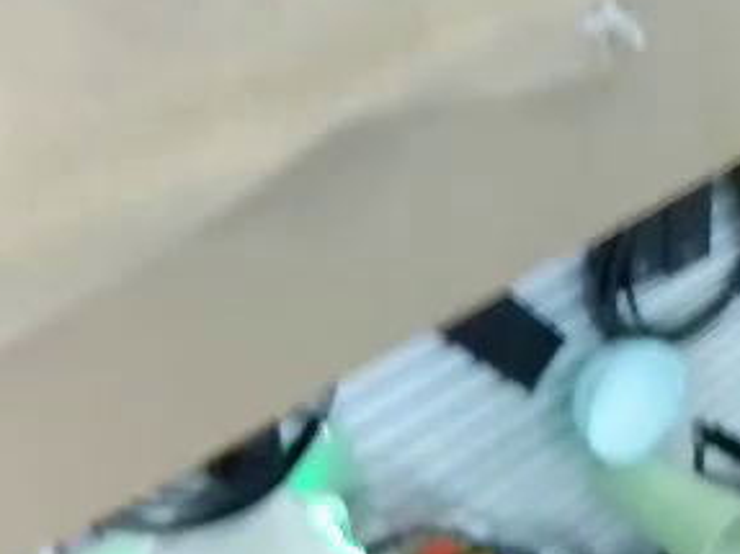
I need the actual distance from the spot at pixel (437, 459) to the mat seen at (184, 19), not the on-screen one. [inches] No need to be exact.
About 22 in.
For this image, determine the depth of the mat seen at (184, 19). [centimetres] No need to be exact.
About 41 cm.
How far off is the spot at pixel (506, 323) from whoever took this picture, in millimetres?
About 852 mm.
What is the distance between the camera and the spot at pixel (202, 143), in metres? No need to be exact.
About 0.45 m.
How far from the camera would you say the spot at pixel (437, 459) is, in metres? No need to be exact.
About 0.87 m.
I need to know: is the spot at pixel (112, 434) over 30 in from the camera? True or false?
False.
